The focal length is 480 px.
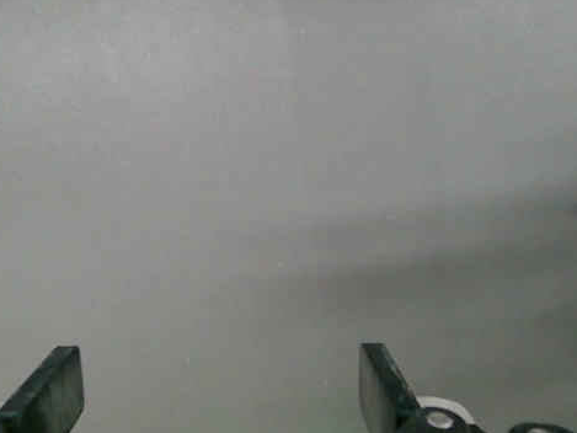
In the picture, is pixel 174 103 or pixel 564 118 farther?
pixel 564 118

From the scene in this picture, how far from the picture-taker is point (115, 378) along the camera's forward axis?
645 millimetres

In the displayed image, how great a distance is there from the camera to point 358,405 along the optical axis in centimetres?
68.0

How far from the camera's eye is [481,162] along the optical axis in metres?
0.62

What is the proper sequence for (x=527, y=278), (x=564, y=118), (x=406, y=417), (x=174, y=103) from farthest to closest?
(x=527, y=278) → (x=564, y=118) → (x=174, y=103) → (x=406, y=417)

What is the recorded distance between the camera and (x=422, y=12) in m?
0.57

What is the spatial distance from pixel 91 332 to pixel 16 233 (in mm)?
164

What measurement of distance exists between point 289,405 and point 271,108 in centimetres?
40.5

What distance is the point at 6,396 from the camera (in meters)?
0.64

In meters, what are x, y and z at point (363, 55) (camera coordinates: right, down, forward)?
(0.091, -0.196, 0.580)

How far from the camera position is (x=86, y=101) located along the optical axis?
1.846ft

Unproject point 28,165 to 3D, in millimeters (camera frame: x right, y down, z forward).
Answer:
(-327, -64, 573)

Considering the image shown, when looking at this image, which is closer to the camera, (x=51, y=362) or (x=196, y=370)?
(x=51, y=362)

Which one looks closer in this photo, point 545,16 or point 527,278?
point 545,16

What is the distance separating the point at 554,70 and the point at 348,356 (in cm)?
44.8

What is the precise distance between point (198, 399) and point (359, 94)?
0.46m

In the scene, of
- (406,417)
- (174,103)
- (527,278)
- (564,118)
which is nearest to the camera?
(406,417)

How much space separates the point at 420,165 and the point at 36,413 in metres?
0.56

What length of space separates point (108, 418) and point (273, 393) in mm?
233

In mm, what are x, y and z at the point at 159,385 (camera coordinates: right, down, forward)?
(-178, 232, 652)

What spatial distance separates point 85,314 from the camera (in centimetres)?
62.2

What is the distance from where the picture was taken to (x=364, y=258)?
0.64 m

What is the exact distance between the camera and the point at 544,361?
688 millimetres
